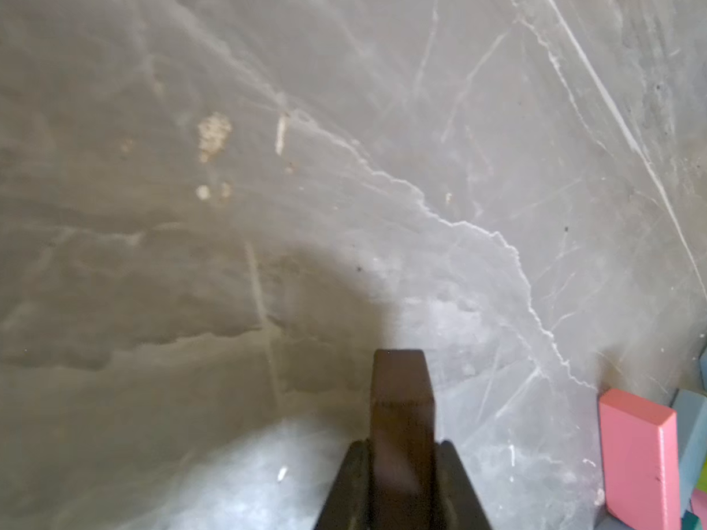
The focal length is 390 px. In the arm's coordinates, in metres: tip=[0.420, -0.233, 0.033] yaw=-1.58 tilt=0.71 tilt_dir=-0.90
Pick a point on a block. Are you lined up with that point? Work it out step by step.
Block: pixel (400, 406)
Going straight down, the gripper lands at: (395, 461)
Gap right in the image ≈ -0.005 m
Gap up in the image ≈ 0.018 m
Image right, in the arm's axes = (cos(yaw), sin(yaw)) = (cos(-1.58), sin(-1.58)) = (-0.009, -1.000)
Image up, in the arm's axes = (-sin(yaw), cos(yaw)) = (1.000, -0.009)
Move = gap right × image right + gap up × image up = -0.005 × (-0.009, -1.000) + 0.018 × (1.000, -0.009) = (0.018, 0.005) m
Goal = tip + move = (0.420, -0.233) + (0.018, 0.005) = (0.438, -0.228) m
Distance to move = √(0.018² + 0.005²) = 0.019 m
Lined up (within 0.02 m)? 0.019 < 0.02, so yes
